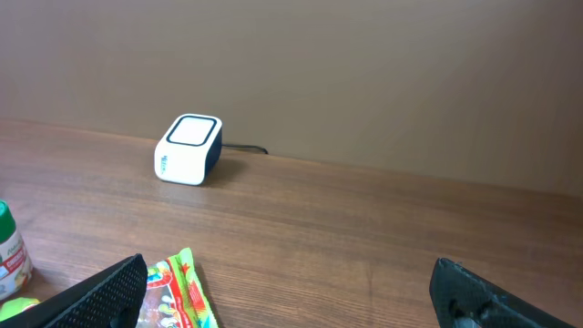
Question: If someone accidentally deleted half the image and the part of the candy bag at (175, 305) vanished, which half went, left or right?
Answer: Left

Question: If you swept your gaze across the photo from one side edge to the other, which edge, left or right, should you start from to reach the green-lidded can at (19, 255) as late as possible?
Answer: Right

